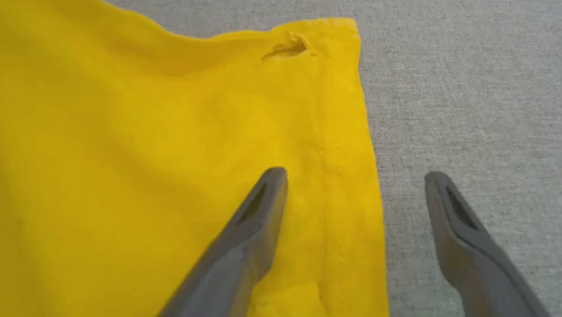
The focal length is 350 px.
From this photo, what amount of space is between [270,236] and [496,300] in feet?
0.17

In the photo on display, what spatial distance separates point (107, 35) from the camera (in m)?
0.14

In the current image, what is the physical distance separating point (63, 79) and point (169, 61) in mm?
35

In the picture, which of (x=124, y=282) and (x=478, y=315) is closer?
(x=478, y=315)

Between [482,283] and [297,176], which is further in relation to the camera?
[297,176]

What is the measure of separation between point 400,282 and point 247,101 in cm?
8.1

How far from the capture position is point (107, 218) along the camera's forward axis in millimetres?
111

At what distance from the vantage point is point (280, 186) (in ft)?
0.33

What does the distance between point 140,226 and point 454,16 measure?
0.533ft

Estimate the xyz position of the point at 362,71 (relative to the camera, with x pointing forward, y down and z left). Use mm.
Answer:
(138, -35, -33)

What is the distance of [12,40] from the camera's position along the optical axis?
0.13 metres

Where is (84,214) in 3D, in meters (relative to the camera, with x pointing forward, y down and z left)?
(0.111, 0.016, 0.056)

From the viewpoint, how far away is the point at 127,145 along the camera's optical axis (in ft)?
0.40

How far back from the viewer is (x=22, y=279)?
105 millimetres

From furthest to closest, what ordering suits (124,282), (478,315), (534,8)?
1. (534,8)
2. (124,282)
3. (478,315)

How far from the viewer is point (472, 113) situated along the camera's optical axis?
12.1 centimetres

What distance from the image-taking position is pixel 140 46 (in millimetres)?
141

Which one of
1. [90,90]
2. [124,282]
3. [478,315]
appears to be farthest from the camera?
[90,90]

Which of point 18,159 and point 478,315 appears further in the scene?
point 18,159

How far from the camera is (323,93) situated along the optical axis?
5.07 inches

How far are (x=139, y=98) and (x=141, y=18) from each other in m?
0.03

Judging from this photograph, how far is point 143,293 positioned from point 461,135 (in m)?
0.11

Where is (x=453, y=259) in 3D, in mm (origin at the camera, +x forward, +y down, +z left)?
(74, 23, -39)
